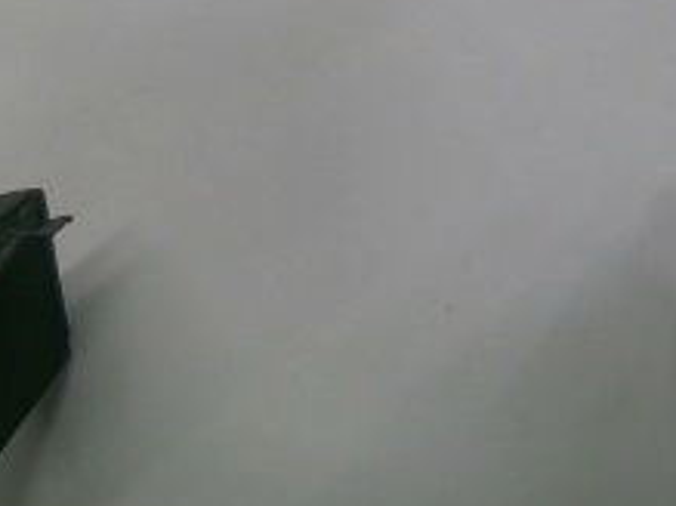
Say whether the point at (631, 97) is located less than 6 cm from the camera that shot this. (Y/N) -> N.
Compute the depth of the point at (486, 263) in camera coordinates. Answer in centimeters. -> 9.9 cm.
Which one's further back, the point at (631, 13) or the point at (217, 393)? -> The point at (631, 13).
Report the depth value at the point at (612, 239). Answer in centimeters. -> 10.0 cm.
